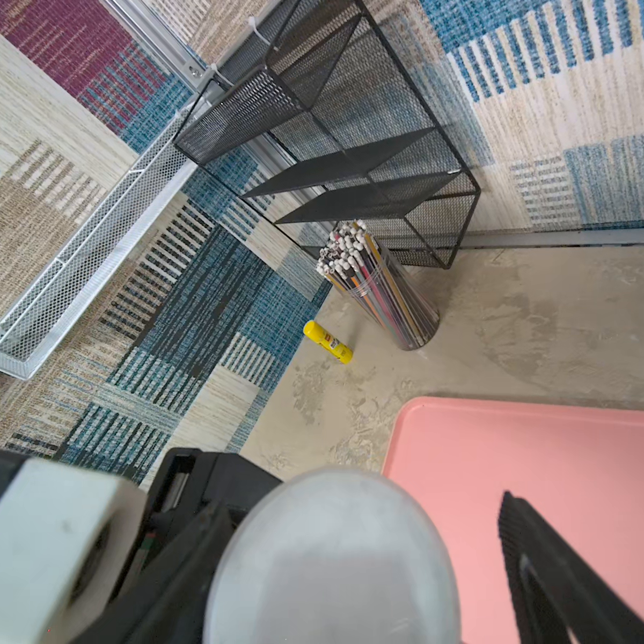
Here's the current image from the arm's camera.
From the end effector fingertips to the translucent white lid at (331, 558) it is 0.015 m.
